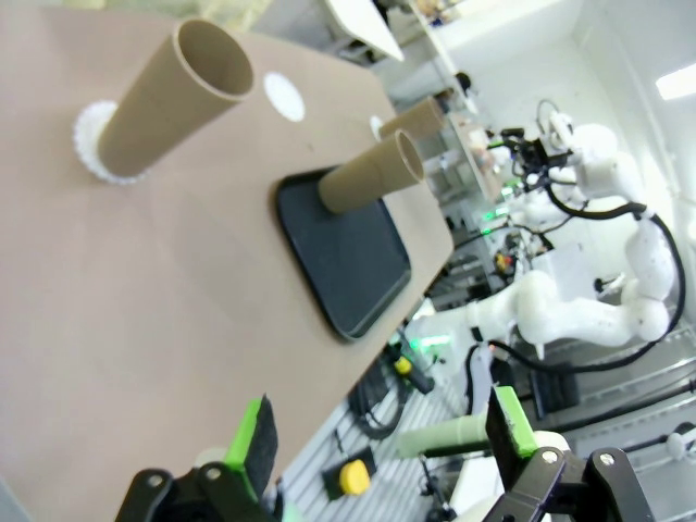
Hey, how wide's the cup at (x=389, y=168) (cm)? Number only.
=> 6.9
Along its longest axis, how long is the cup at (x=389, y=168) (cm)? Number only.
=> 17.1
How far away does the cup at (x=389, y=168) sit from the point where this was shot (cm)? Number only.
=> 55.3
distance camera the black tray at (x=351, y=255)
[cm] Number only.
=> 66.0
